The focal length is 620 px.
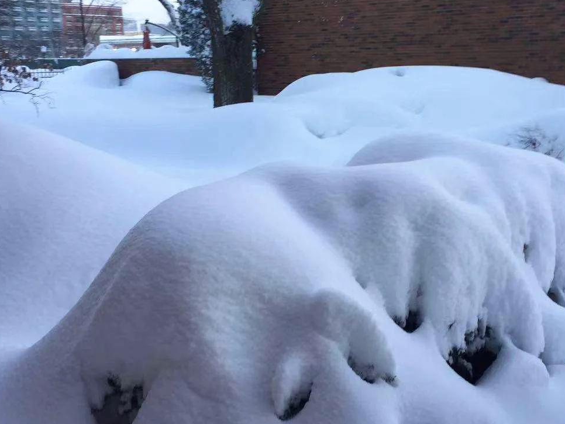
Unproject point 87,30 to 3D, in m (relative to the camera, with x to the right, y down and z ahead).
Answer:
(-18.16, -16.97, 58.26)

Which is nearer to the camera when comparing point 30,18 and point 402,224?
point 402,224

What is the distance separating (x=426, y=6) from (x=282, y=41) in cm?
437

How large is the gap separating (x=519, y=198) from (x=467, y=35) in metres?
12.1

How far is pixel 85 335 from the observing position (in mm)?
1978

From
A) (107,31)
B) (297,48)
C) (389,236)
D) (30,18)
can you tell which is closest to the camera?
(389,236)

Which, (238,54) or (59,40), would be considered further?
(59,40)

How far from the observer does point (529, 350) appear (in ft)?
8.14

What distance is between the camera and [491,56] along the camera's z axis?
1348 cm

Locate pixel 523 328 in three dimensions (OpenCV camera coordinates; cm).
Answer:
(98, 48, 248)

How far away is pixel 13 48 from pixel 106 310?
7571mm

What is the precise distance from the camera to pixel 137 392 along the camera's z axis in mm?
1860

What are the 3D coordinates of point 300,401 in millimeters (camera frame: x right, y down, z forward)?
(53, 520, 1739)

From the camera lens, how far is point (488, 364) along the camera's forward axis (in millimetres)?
2420

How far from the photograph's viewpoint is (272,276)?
188cm

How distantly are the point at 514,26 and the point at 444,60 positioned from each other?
1761mm

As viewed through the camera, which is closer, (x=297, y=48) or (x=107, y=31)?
(x=297, y=48)

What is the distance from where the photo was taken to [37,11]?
2184 inches

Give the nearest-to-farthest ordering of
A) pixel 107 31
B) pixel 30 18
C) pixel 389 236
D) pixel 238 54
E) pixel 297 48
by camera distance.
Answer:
pixel 389 236
pixel 238 54
pixel 297 48
pixel 30 18
pixel 107 31

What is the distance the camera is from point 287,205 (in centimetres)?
233

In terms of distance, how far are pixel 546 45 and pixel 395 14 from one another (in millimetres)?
3793

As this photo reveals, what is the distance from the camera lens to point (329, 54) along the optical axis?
1612 centimetres

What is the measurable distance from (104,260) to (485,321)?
6.40 feet
